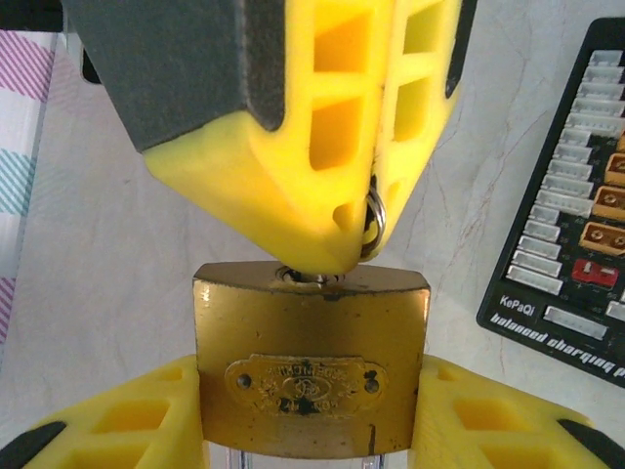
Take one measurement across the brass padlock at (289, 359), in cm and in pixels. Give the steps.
Physical size ≈ 4.4 cm
Edge pixels: (197, 356), (420, 365)
Size in pixels = √((420 − 197)² + (365 − 356)²) = 223 px
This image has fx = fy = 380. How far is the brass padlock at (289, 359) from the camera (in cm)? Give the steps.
Distance from the camera = focal length × physical size / size in pixels = 380 × 4.4 / 223 = 7.5 cm
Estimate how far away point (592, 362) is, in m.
0.143
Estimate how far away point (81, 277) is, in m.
0.406
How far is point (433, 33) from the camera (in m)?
0.060
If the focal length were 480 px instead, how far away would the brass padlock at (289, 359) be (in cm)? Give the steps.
Distance from the camera = focal length × physical size / size in pixels = 480 × 4.4 / 223 = 9.5 cm
